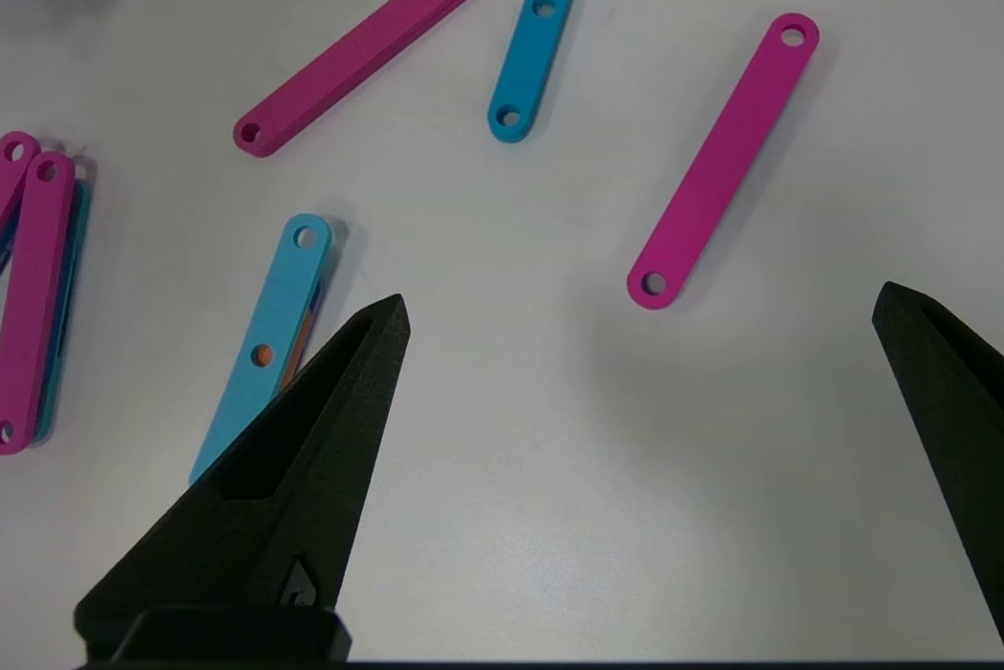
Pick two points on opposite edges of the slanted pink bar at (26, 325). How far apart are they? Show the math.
Actual size ≈ 12.9 cm
Edge pixels: (5, 454), (56, 151)
Apparent size = √((56 - 5)² + (454 - 151)²) = 307 px
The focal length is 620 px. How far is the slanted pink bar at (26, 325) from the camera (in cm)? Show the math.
Depth = focal length × actual size / apparent size = 620 × 12.9 / 307 = 26.1 cm
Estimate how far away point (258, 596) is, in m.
0.068
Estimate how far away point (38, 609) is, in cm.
25.0
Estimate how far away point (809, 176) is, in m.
0.243
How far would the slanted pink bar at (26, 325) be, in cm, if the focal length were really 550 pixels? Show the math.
Depth = focal length × actual size / apparent size = 550 × 12.9 / 307 = 23.1 cm
